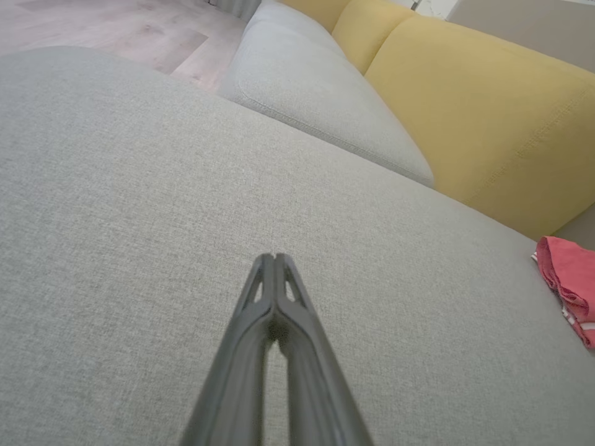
Q1. Is the spot at x=566, y=284 nearer than 100 cm to the camera or not? Answer yes or no.
A1. Yes

Q2. Can you see whether the spot at x=489, y=184 or the spot at x=431, y=378 is farther from the camera?
A2. The spot at x=489, y=184

Q3. Say the depth of the spot at x=62, y=353. Report lengths in centimetres. A rough figure will do.
A3. Roughly 14 cm

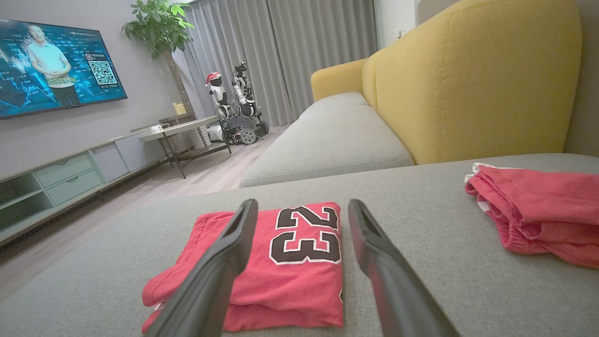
Q4. Is the spot at x=305, y=69 nearer than 200 cm to the camera or not? Answer yes or no.
A4. No

Q5. Can you see whether the spot at x=330, y=286 or the spot at x=325, y=48 is farther from the camera?
A5. The spot at x=325, y=48

Q6. Say the depth of the spot at x=462, y=268. Report lengths in centimetres. A rough figure will do.
A6. Roughly 22 cm

